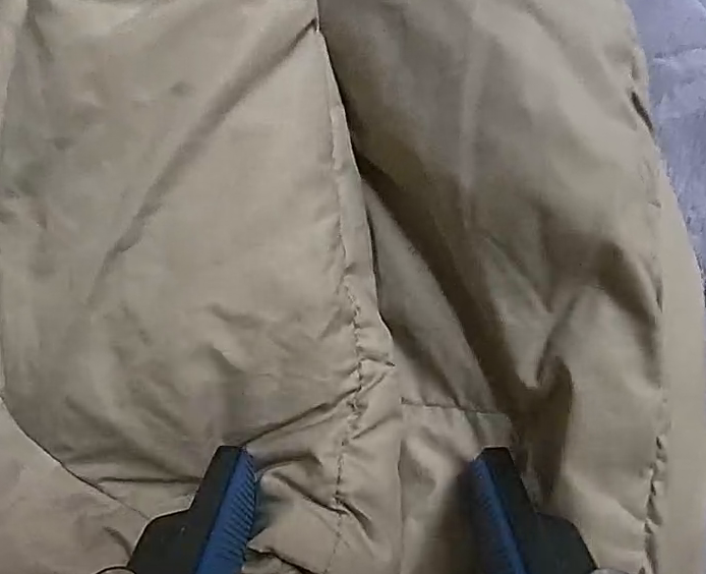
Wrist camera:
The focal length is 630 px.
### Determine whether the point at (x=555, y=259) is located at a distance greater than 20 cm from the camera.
No.

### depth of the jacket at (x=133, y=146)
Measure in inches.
About 5.3 in.

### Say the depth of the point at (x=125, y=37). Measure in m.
About 0.137 m.

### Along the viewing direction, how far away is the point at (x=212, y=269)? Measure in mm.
About 128 mm.

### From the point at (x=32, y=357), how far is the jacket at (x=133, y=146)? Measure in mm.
About 58 mm.

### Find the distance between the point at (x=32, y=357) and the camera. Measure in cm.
About 14.2 cm.

